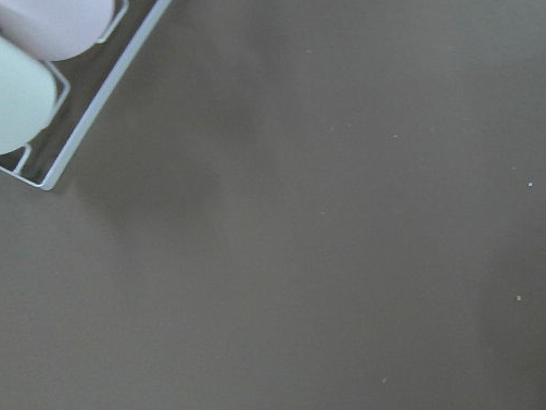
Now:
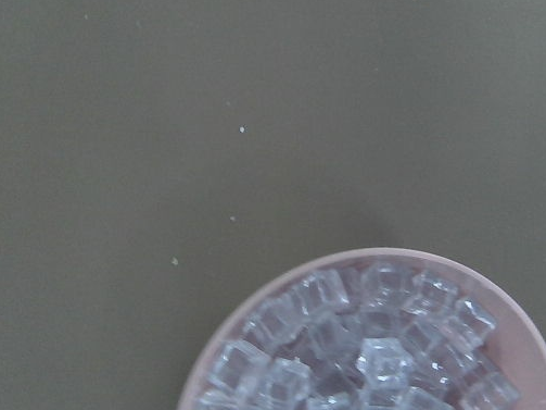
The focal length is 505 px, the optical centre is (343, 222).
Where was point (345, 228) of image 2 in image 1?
out of view
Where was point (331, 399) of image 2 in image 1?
out of view
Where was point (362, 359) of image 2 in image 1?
out of view
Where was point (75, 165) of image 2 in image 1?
[428, 247]
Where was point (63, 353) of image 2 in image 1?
[467, 391]
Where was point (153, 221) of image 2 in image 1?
[495, 271]
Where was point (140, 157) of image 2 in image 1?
[470, 226]
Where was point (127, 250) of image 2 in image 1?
[485, 298]
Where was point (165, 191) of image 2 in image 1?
[496, 246]
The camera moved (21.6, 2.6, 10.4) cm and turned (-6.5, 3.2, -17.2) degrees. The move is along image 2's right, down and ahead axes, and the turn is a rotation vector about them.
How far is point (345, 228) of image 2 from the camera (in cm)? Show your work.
Same point in image 1: out of view, so can't triangulate
Estimated depth: about 34.5 cm
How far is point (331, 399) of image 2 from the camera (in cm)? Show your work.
Same point in image 1: out of view, so can't triangulate
Estimated depth: about 28.7 cm
